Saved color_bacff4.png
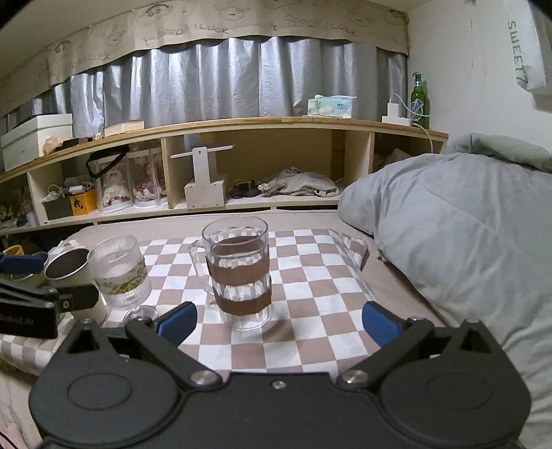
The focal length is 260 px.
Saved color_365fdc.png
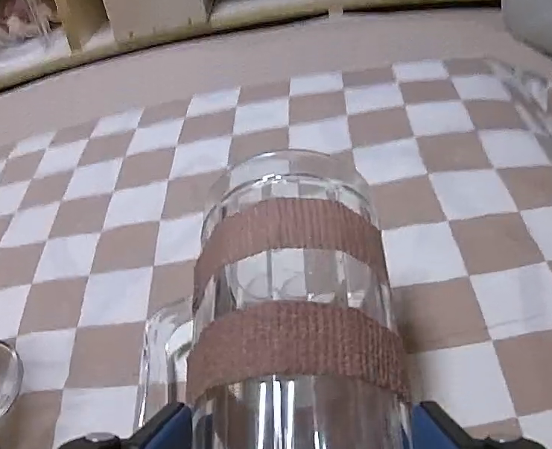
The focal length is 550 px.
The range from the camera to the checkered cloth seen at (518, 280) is 9.4 in.
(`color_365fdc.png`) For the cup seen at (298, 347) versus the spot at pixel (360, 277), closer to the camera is the cup seen at (298, 347).
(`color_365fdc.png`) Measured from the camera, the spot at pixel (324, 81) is 16.0 in away.
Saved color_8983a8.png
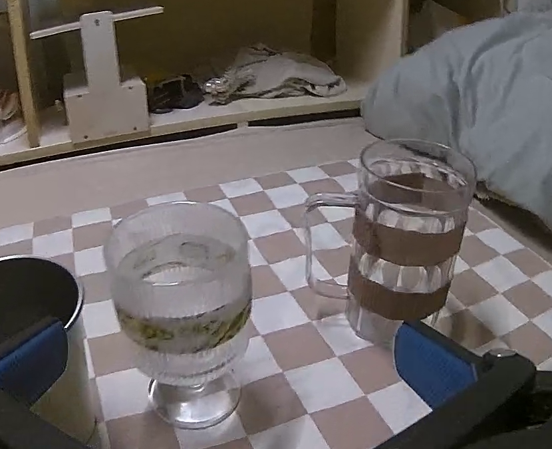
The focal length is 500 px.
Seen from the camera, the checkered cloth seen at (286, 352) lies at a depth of 13.0 in.
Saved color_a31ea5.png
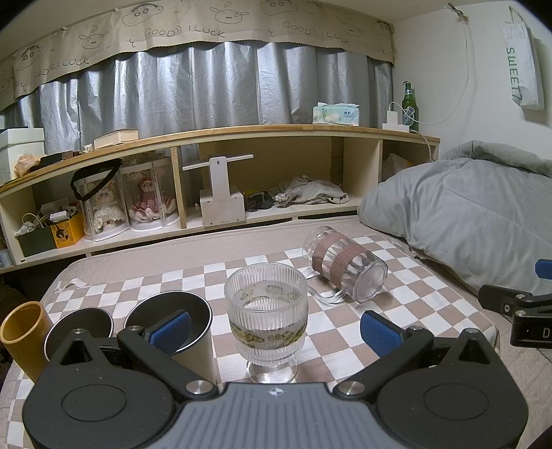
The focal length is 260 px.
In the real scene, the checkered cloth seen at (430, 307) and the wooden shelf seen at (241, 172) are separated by 31.9 in, point to point.
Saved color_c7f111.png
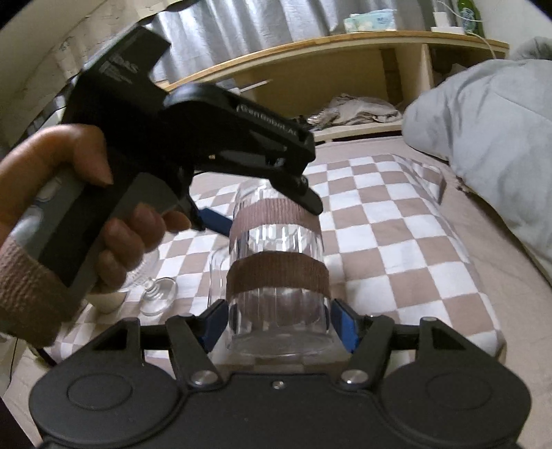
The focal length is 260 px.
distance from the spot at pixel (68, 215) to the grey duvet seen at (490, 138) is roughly 19.1 in
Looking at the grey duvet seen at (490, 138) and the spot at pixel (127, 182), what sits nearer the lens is the spot at pixel (127, 182).
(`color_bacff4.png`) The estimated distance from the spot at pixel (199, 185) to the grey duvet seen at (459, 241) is 28.3 in.
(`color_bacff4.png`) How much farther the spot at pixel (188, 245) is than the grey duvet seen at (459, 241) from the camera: 5.5 in.
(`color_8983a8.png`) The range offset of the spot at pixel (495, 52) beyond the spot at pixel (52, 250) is 9.8 in.
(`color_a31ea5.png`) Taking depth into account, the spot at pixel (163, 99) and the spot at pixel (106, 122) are 9.8 in apart.
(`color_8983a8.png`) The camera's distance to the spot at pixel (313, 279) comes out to 15.5 in.
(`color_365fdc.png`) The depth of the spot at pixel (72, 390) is 9.5 in.
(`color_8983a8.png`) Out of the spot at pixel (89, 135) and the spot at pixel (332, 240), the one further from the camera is the spot at pixel (89, 135).
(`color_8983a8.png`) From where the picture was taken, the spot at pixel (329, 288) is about 15.2 in away.
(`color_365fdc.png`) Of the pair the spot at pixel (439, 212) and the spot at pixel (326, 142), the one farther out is the spot at pixel (326, 142).
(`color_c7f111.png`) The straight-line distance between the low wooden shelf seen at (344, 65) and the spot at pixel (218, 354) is 36.9 in.
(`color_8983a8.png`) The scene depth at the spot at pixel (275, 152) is 28.9 in.
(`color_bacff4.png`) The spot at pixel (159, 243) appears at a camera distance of 20.2 in.
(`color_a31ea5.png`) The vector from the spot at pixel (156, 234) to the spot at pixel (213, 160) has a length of 10.7 in.
